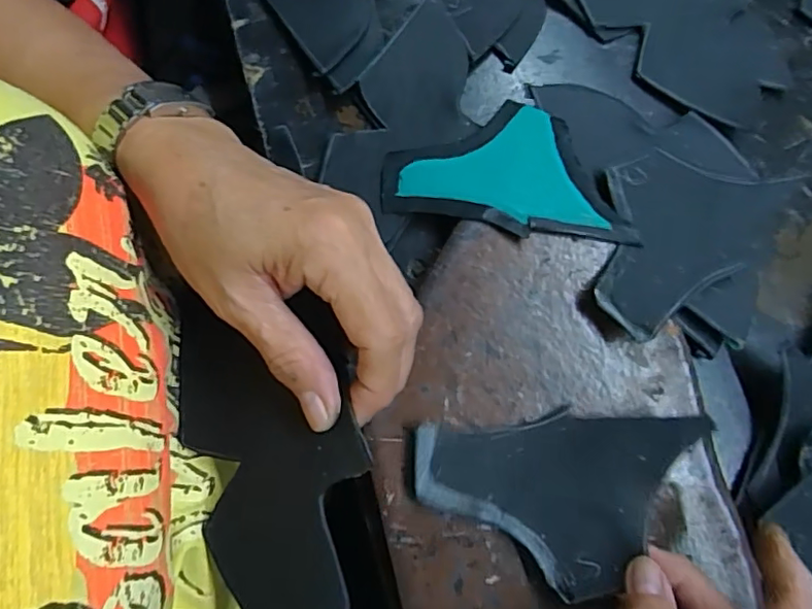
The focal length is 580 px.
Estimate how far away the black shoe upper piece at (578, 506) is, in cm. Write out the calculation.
Edge pixels: (418, 426), (706, 435)
Actual size ≈ 13.9 cm
Size in pixels = √((706 - 418)² + (435 - 426)²) = 288 px
Distance = focal length · actual size / size in pixels = 580 · 13.9 / 288 = 28.0 cm
